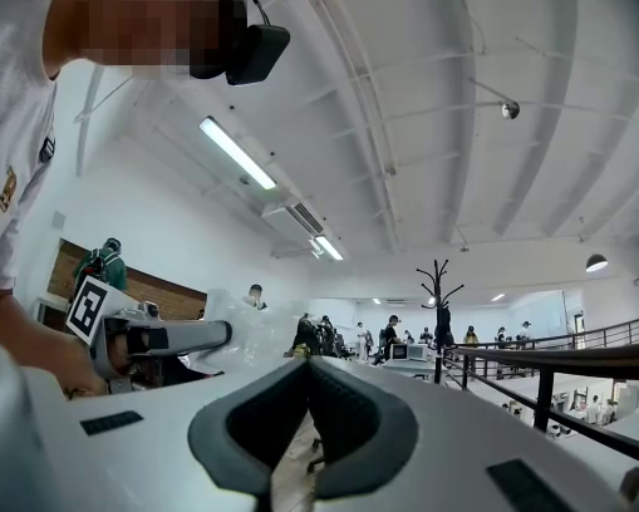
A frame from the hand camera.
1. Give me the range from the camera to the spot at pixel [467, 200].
about 3.32 m
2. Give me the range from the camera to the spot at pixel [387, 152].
about 2.62 m
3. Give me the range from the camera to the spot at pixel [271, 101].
about 2.03 m
